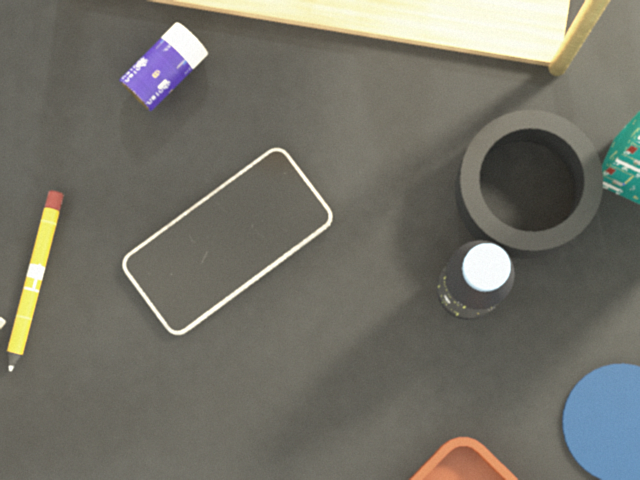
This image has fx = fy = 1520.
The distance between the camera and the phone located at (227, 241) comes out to 1133 millimeters.
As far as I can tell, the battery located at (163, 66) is 1127 millimeters from the camera.
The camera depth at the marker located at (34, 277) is 1127 millimeters.
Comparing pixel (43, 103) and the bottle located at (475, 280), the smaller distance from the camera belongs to the bottle located at (475, 280).
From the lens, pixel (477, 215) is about 1095 millimeters away.
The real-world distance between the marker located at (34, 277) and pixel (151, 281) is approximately 86 millimeters.
